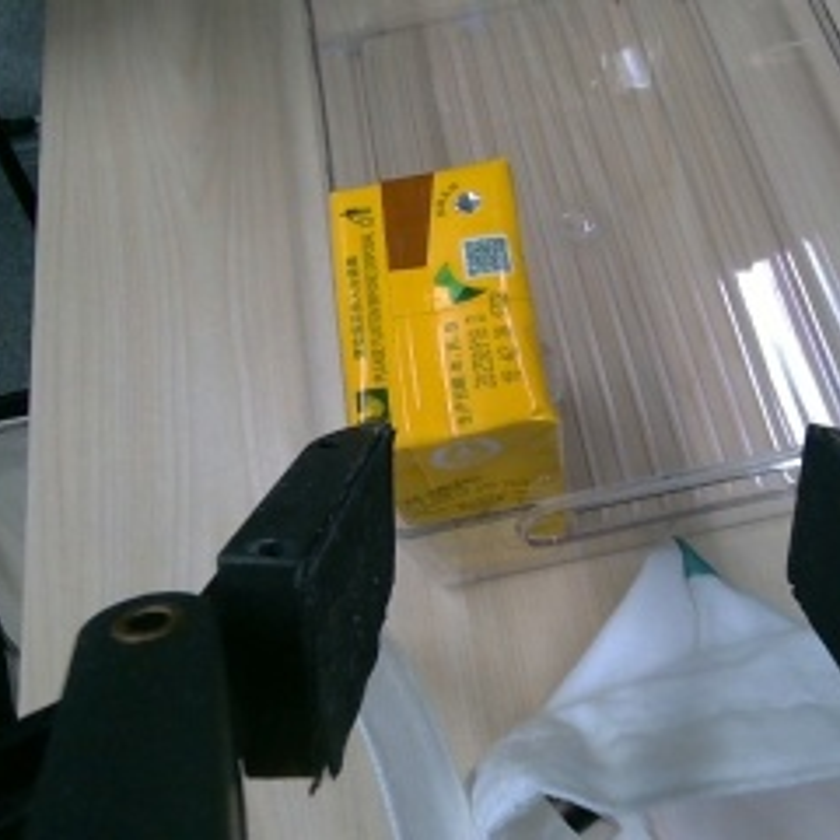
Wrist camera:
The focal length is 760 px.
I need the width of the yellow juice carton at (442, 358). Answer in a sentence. The estimated width of the yellow juice carton at (442, 358) is 3.8 cm.
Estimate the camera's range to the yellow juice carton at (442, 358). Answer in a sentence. The yellow juice carton at (442, 358) sits 14.8 cm from the camera.
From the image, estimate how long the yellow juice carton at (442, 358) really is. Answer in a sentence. The longest visible dimension of the yellow juice carton at (442, 358) is 7.5 cm.
